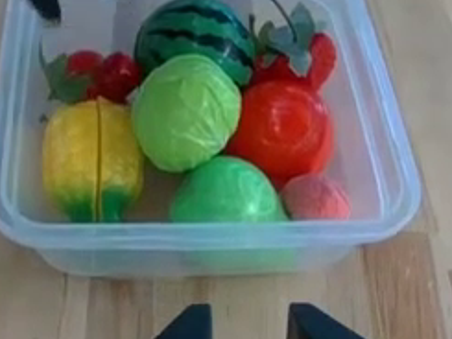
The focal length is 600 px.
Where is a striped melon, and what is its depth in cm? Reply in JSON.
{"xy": [196, 24], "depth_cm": 28.9}
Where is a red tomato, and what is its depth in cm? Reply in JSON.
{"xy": [283, 140], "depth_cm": 28.4}
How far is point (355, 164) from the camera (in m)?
0.274
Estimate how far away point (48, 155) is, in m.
0.270
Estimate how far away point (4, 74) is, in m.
0.260
